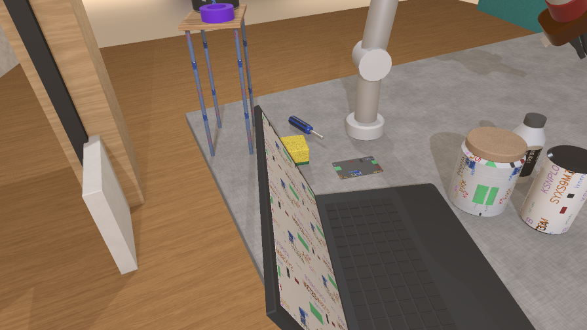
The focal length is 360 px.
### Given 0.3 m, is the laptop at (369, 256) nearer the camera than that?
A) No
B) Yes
A) No

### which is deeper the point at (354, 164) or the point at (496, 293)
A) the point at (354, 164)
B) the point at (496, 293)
A) the point at (354, 164)

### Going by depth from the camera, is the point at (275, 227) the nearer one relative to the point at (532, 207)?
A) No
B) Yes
B) Yes

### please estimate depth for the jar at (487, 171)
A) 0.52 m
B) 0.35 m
A) 0.52 m

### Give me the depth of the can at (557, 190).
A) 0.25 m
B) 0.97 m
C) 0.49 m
C) 0.49 m

